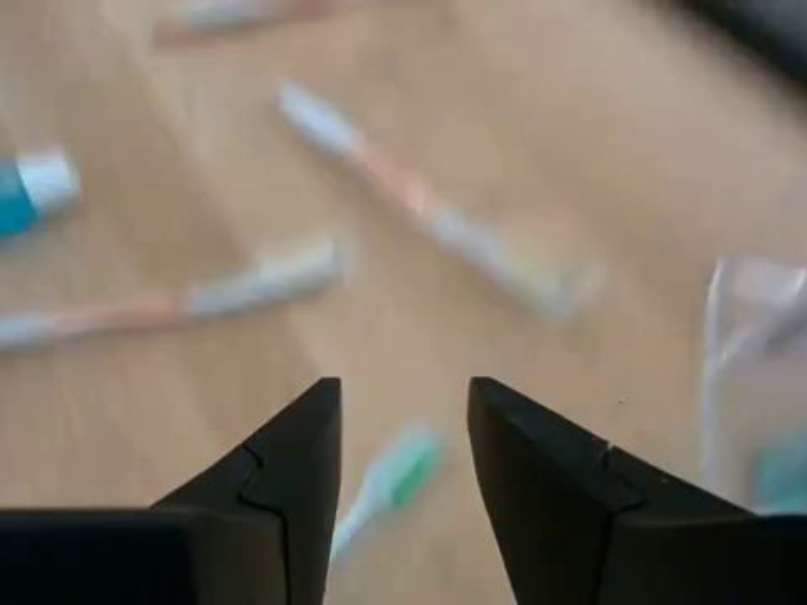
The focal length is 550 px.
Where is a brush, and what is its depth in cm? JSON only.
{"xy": [553, 288], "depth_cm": 23.5}
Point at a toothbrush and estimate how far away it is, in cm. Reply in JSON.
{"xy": [279, 279], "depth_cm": 22.9}
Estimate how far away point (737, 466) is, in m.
0.197
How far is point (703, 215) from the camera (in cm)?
25.2
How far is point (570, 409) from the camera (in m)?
0.210
